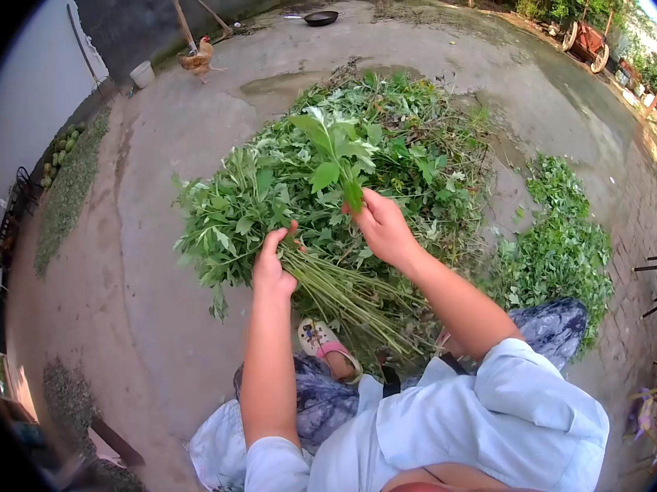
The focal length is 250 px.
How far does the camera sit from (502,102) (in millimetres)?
1072

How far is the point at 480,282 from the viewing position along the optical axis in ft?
2.433

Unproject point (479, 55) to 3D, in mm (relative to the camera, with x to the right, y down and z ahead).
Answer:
(1112, -1460, 1234)

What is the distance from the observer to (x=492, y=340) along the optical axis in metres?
0.275

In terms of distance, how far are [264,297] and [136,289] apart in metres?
0.985

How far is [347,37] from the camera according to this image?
142.1cm

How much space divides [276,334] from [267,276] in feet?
0.266

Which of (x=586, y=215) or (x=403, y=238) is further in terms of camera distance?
(x=586, y=215)

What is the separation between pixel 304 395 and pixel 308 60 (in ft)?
5.860

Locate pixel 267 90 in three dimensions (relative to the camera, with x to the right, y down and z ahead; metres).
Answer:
(-0.388, -0.932, 1.278)

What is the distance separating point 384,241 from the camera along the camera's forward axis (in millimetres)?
297

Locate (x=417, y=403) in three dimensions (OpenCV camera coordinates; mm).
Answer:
(105, 194, 250)

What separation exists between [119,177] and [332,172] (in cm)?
176.3

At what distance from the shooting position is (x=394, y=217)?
29.9cm

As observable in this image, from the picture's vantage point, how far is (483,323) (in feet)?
0.884

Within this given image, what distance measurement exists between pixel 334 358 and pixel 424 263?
19.33 inches

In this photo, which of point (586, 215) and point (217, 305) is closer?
point (217, 305)

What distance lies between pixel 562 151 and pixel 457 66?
0.877 meters

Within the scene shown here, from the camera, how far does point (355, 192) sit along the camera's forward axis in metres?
0.291

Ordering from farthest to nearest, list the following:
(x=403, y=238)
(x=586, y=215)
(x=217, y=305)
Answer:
(x=586, y=215) > (x=217, y=305) > (x=403, y=238)

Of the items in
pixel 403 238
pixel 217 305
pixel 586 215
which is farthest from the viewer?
pixel 586 215

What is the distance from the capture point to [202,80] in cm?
141.5

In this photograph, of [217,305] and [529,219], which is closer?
[217,305]
